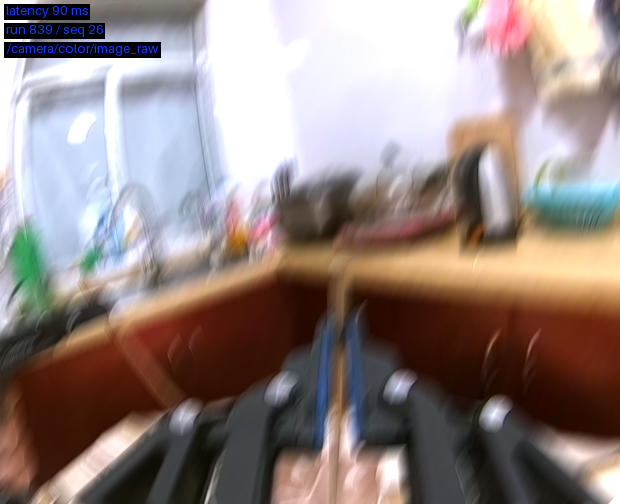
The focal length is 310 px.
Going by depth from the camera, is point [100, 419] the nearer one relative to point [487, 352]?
No.

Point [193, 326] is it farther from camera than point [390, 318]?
Yes.

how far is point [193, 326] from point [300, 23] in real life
About 163.8 cm.

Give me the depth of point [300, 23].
141.0 cm from the camera.

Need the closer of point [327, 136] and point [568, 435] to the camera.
That would be point [568, 435].

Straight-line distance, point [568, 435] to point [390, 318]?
About 49.5 cm.

